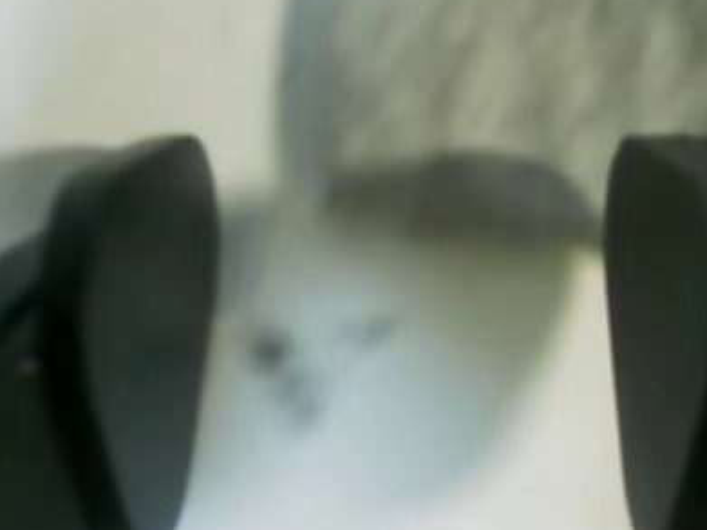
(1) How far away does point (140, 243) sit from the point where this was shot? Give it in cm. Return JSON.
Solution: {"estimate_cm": 9.2}
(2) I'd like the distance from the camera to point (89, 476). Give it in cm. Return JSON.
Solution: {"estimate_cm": 8.8}
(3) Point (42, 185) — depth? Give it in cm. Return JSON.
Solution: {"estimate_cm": 12.3}
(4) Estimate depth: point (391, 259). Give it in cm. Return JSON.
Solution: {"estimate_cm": 12.5}
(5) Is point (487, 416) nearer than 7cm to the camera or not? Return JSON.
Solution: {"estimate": false}
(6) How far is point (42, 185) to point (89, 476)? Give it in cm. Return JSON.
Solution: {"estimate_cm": 4.7}
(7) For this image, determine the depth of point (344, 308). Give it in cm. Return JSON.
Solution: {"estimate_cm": 12.5}
